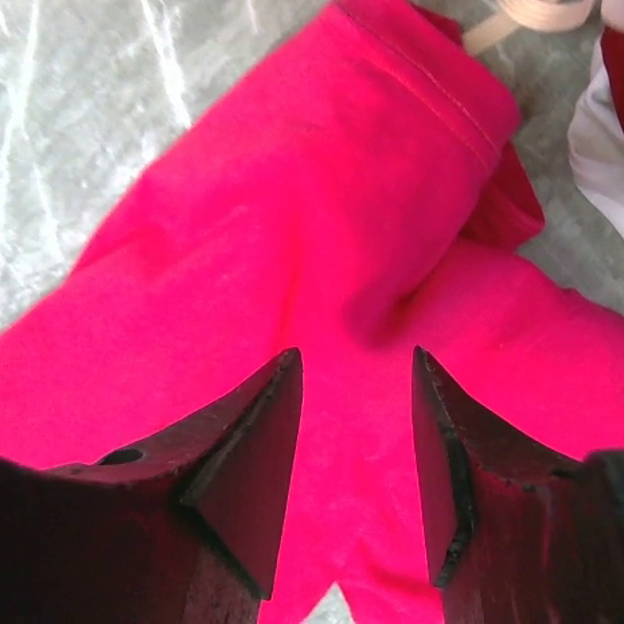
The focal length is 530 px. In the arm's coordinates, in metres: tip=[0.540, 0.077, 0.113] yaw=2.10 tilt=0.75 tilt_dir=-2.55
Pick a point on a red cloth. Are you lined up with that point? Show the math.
Red cloth: at (382, 132)
Where the gripper would land if it went straight down: (370, 329)
Offset right in the picture ≈ 0.005 m
Offset up in the picture ≈ 0.072 m
Picture right, in the arm's axes = (cos(yaw), sin(yaw)) = (cos(2.10), sin(2.10)) = (-0.505, 0.863)
Picture up, in the arm's axes = (-sin(yaw), cos(yaw)) = (-0.863, -0.505)
Move = offset right × picture right + offset up × picture up = 0.005 × (-0.505, 0.863) + 0.072 × (-0.863, -0.505) = (-0.065, -0.032) m
Goal = tip + move = (0.540, 0.077) + (-0.065, -0.032) = (0.475, 0.045) m
Distance to move = √((-0.065)² + (-0.032)²) = 0.072 m
Lined up (within 0.02 m)? 0.072 ≥ 0.02, so no
